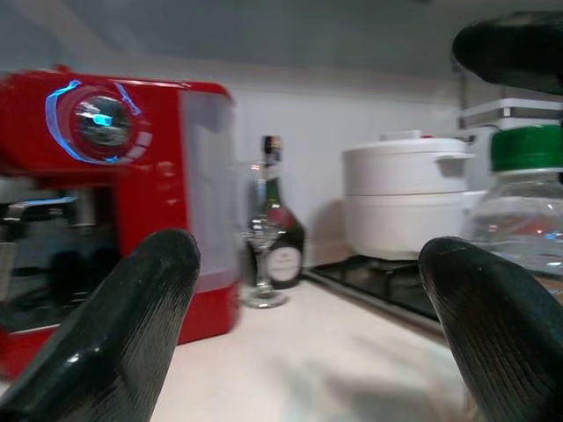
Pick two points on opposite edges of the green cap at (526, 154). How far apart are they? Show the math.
Actual size ≈ 1.9 cm
Opposite edges: (525, 127), (528, 169)
Size in the image = √((528 - 525)² + (169 - 127)²) = 42 px
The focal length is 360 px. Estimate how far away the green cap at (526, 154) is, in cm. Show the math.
Distance from the camera = focal length × actual size / size in the image = 360 × 1.9 / 42 = 16.3 cm
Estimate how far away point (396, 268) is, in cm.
50.2
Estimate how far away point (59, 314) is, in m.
0.360
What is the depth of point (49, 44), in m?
0.505
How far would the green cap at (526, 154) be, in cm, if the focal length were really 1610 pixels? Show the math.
Distance from the camera = focal length × actual size / size in the image = 1610 × 1.9 / 42 = 72.8 cm
